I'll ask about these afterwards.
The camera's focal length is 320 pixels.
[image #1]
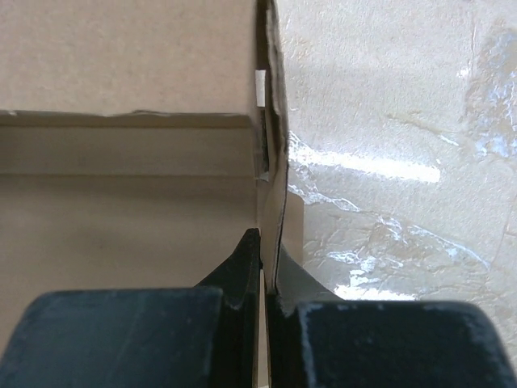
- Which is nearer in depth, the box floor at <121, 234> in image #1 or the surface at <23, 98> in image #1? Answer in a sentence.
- The box floor at <121, 234> in image #1 and the surface at <23, 98> in image #1 differ in depth, and the closer of them is the surface at <23, 98> in image #1.
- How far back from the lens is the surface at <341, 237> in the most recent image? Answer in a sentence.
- The z-distance from the camera to the surface at <341, 237> in the most recent image is 0.189 metres.
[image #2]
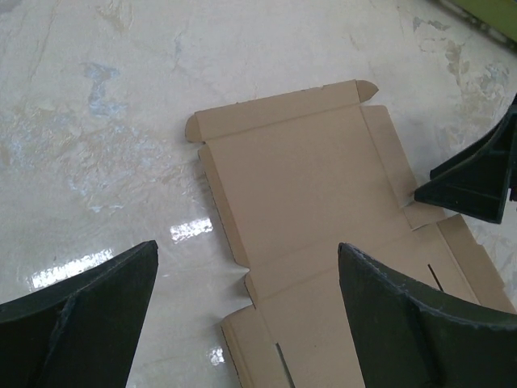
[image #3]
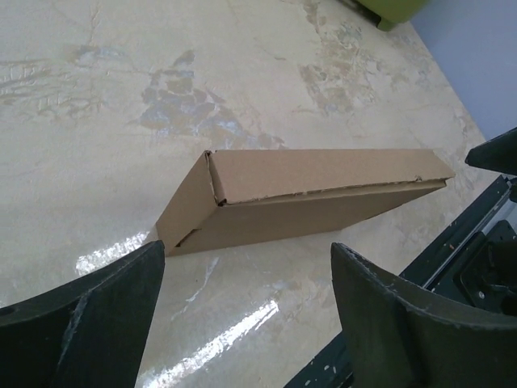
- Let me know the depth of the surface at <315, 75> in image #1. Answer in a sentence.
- From where the picture was taken, the surface at <315, 75> in image #1 is about 0.190 metres away.
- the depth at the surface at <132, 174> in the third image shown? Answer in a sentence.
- Along the camera's viewing axis, the surface at <132, 174> in the third image shown is 0.270 metres out.
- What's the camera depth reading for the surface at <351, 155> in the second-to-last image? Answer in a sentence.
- The surface at <351, 155> in the second-to-last image is at a depth of 0.361 metres.
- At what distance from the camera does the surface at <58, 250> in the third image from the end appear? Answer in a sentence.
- The depth of the surface at <58, 250> in the third image from the end is 0.199 metres.
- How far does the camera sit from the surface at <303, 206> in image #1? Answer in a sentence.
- Measured from the camera, the surface at <303, 206> in image #1 is 0.190 metres away.
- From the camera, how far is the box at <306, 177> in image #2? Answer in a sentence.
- The box at <306, 177> in image #2 is at a depth of 0.338 metres.
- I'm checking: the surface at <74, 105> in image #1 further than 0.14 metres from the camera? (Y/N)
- N.
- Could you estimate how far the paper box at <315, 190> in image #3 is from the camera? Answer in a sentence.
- The distance from the camera to the paper box at <315, 190> in image #3 is 0.177 metres.
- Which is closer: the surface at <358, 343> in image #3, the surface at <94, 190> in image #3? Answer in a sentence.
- Looking at the surface at <358, 343> in image #3 and the surface at <94, 190> in image #3, the camera sits closer to the surface at <358, 343> in image #3.
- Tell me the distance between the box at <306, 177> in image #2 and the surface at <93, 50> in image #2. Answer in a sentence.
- A straight line from the box at <306, 177> in image #2 to the surface at <93, 50> in image #2 would be 0.246 metres long.
